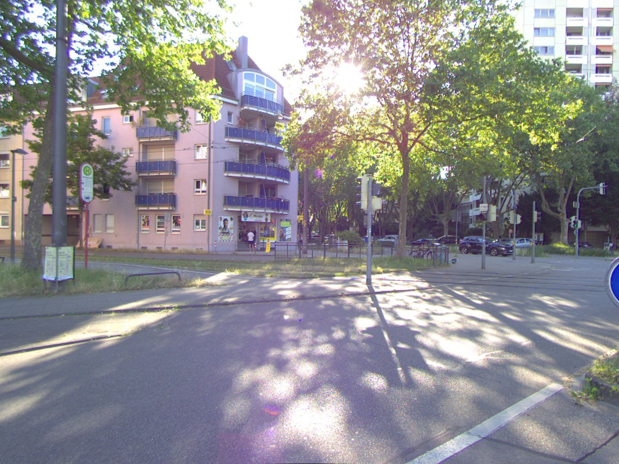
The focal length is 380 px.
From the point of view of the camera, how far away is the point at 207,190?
30672mm

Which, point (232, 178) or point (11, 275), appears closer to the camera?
point (11, 275)

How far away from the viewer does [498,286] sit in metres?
11.8

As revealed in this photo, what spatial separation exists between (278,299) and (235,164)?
24009 millimetres

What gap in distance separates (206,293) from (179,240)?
75.6 ft

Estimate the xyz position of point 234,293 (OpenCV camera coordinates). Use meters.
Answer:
(-1.89, 1.49, 9.58)

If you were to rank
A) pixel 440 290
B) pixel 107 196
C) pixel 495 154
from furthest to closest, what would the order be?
pixel 107 196 > pixel 495 154 > pixel 440 290

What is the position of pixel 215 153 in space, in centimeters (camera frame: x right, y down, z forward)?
(-763, -611, 3093)

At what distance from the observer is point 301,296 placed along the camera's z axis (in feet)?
31.4

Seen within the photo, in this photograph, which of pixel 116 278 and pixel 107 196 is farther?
pixel 107 196

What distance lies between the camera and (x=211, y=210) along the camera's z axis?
101ft

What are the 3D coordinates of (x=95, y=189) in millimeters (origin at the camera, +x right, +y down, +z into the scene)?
(-16649, -3180, 29790)

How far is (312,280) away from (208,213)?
20.0m

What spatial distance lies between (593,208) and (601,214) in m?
1.07

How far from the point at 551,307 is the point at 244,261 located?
13.7 meters

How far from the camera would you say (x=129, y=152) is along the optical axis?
32.9 meters

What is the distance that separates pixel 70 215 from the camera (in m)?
41.6

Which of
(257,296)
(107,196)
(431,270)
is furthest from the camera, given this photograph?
(107,196)

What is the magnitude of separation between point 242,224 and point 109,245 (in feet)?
34.8

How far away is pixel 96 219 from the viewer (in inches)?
1333

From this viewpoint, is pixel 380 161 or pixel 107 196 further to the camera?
pixel 107 196

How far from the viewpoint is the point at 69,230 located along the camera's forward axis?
41455 mm

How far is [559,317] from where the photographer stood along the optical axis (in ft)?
24.4
